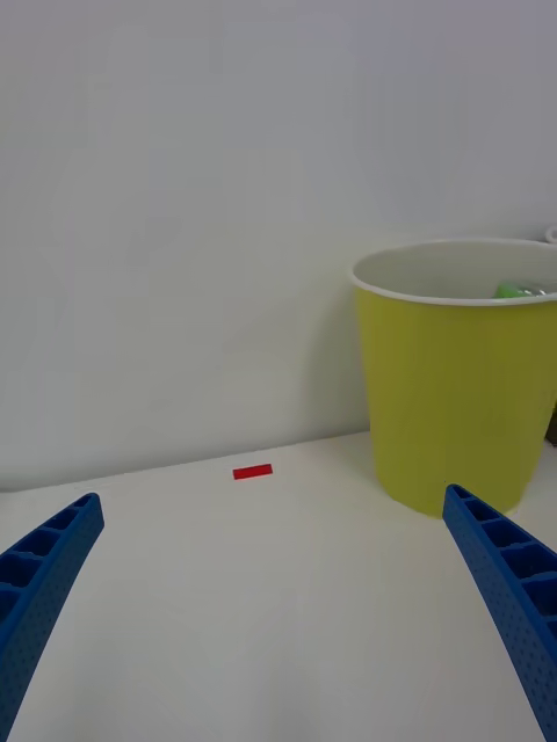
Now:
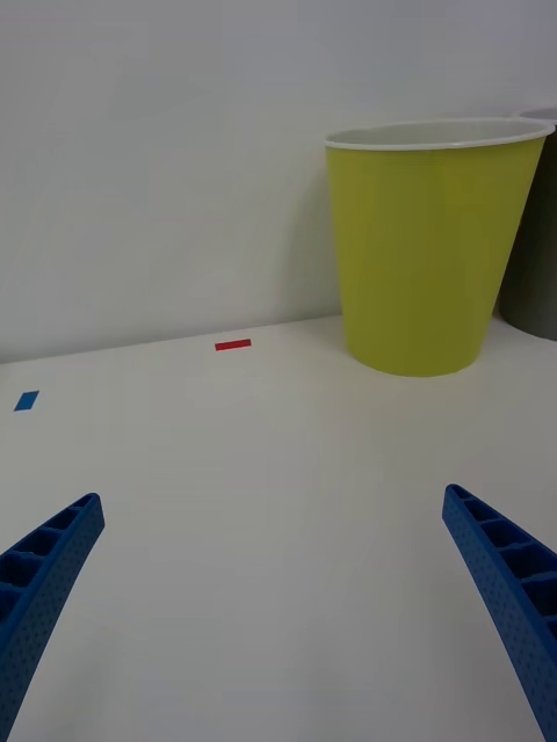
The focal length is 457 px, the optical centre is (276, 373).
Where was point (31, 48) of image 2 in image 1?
[45, 187]
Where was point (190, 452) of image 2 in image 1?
[208, 632]
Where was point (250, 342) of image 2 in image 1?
[270, 469]
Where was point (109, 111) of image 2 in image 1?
[123, 242]
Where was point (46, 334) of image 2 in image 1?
[50, 460]
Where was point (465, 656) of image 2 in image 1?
out of view
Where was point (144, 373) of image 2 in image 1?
[155, 510]
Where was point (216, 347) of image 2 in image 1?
[233, 474]
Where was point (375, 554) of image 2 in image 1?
out of view
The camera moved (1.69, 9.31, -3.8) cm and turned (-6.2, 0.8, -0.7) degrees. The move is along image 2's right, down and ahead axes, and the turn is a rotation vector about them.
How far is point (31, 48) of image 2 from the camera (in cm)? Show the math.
Match in image 1: (45, 187)
Lens distortion: small
Without the rotation = (45, 187) rotated by (6.2, -0.8, 0.7) degrees = (27, 122)
Disparity in y = 122 − 48 = 74 px
Pixels from centre = 122 − 373 = -251 px
Depth = (focal length × move down − pixels from centre × move ahead) / disparity = (457 × 9.31 − (-251) × (-3.8)) / 74 = (4254.67 − 953.8) / 74 = 3300.87 / 74 = 44.6 cm
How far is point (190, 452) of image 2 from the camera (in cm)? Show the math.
Match in image 1: (208, 632)
Lens distortion: small
Without the rotation = (208, 632) rotated by (6.2, -0.8, 0.7) degrees = (202, 570)
Disparity in y = 570 − 452 = 118 px
Pixels from centre = 570 − 373 = 197 px
Depth = (focal length × move down − pixels from centre × move ahead) / disparity = (457 × 9.31 − 197 × (-3.8)) / 118 = (4254.67 − (-748.6)) / 118 = 5003.27 / 118 = 42.4 cm
